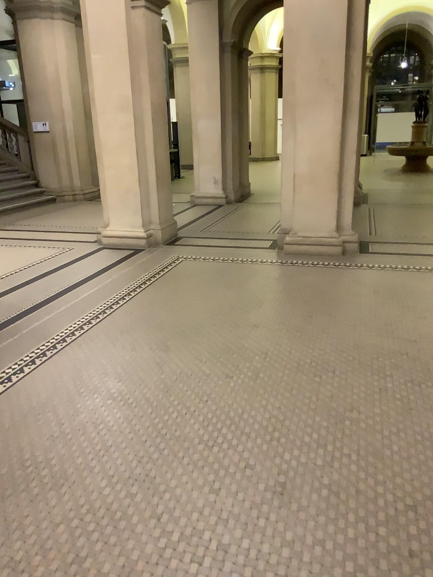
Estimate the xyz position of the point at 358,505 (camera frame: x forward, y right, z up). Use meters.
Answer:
(2.03, 0.61, -0.95)

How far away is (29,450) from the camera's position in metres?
2.44

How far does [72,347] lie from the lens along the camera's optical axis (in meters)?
3.60

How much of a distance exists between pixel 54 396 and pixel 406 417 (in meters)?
2.06

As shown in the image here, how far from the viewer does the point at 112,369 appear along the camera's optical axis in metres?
3.24

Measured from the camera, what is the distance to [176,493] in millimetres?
2119

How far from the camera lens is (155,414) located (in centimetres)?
271

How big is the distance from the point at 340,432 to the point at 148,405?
3.58ft

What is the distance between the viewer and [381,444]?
7.89ft

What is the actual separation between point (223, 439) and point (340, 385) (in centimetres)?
89

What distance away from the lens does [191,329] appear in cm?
386

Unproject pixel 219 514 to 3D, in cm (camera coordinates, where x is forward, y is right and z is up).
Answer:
(200, 1, -97)

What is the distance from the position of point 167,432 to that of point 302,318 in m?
1.83

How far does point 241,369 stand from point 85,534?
151cm

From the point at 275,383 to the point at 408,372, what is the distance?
876mm

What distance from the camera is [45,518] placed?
200 centimetres

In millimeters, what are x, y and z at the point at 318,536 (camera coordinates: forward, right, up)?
(1878, 402, -1000)

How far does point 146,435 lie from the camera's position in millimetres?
2535
